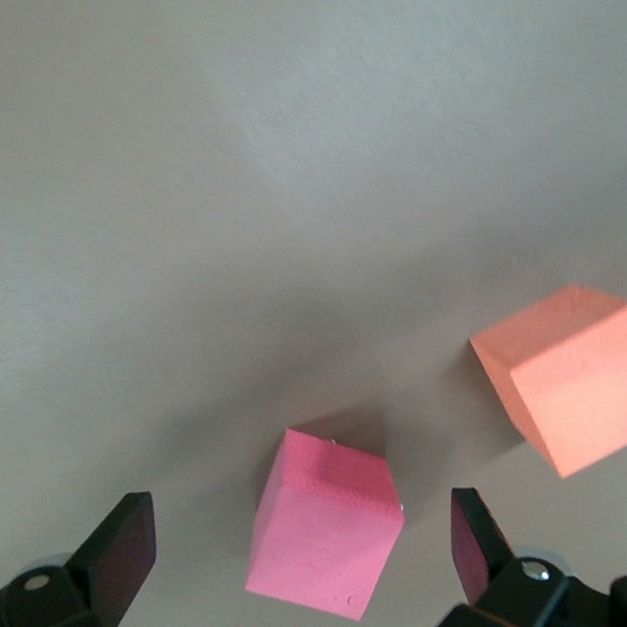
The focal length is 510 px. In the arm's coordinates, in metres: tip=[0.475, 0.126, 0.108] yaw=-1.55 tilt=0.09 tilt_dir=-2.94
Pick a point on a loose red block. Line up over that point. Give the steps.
Loose red block: at (323, 541)
Spot straight below the gripper: (310, 381)
Offset right in the image ≈ 0.006 m
Offset up in the image ≈ -0.061 m
Image right, in the arm's axes = (cos(yaw), sin(yaw)) = (cos(-1.55), sin(-1.55)) = (0.021, -1.000)
Image up, in the arm's axes = (-sin(yaw), cos(yaw)) = (1.000, 0.021)
Move = offset right · image right + offset up · image up = 0.006 · (0.021, -1.000) + (-0.061) · (1.000, 0.021) = (-0.061, -0.007) m
Target = tip + move = (0.475, 0.126) + (-0.061, -0.007) = (0.414, 0.119) m
Distance to move = √((-0.061)² + (-0.007)²) = 0.061 m
Lined up to begin with (within 0.02 m)? 0.061 ≥ 0.02, so no
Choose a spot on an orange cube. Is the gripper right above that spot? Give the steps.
Orange cube: at (578, 379)
Spot straight below the gripper: (310, 381)
Offset right in the image ≈ 0.120 m
Offset up in the image ≈ 0.017 m
Image right, in the arm's axes = (cos(yaw), sin(yaw)) = (cos(-1.55), sin(-1.55)) = (0.021, -1.000)
Image up, in the arm's axes = (-sin(yaw), cos(yaw)) = (1.000, 0.021)
Move = offset right · image right + offset up · image up = 0.120 · (0.021, -1.000) + 0.017 · (1.000, 0.021) = (0.020, -0.120) m
Target = tip + move = (0.475, 0.126) + (0.020, -0.120) = (0.495, 0.006) m
Distance to move = √(0.020² + (-0.120)²) = 0.122 m
Lined up (within 0.02 m)? 0.122 ≥ 0.02, so no
